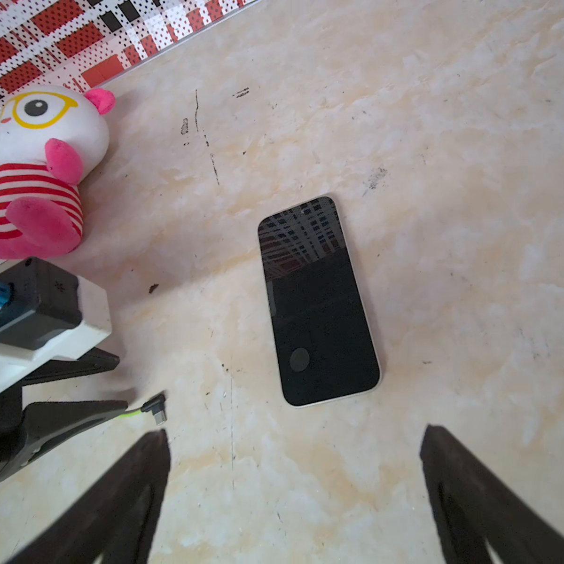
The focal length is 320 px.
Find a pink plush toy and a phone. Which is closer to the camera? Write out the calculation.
Pink plush toy: pixel (50, 132), depth ≈ 32.1 cm
Phone: pixel (320, 327), depth ≈ 23.6 cm
Compare the depths: 23.6 < 32.1
Closer: phone
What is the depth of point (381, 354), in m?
0.223
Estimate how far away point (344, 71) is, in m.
0.328
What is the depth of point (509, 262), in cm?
21.8
